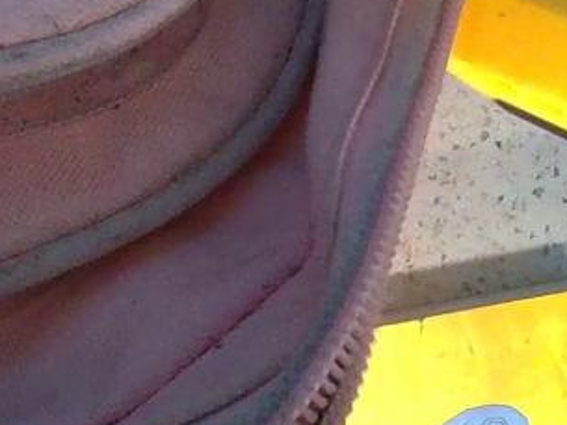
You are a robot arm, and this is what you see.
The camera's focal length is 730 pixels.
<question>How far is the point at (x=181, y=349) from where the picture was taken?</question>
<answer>Its depth is about 0.099 m.</answer>
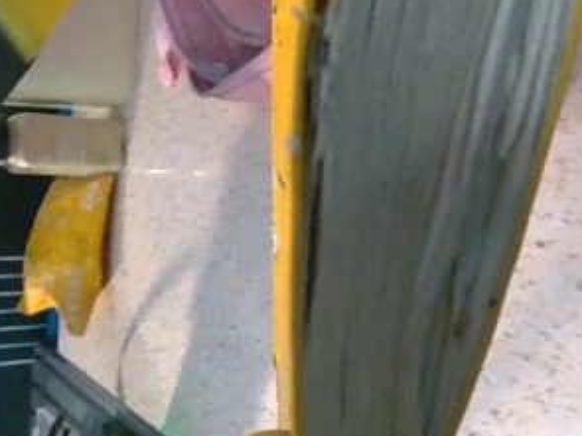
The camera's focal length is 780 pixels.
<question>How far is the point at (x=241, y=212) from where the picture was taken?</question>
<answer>Its depth is about 0.494 m.</answer>
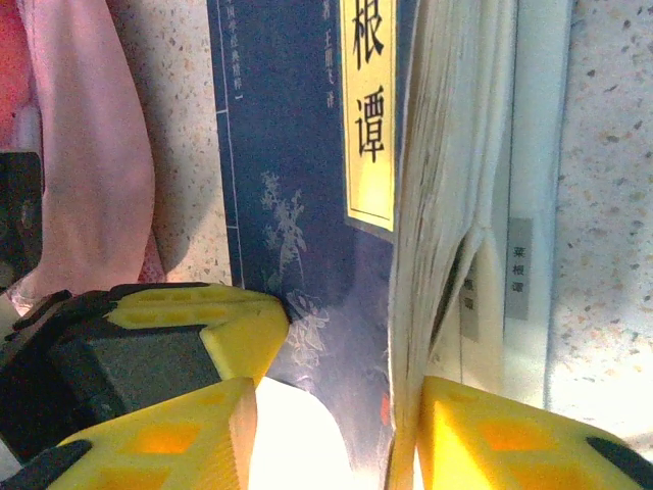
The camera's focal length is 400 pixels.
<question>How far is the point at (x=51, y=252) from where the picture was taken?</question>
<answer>Its depth is about 0.183 m.</answer>
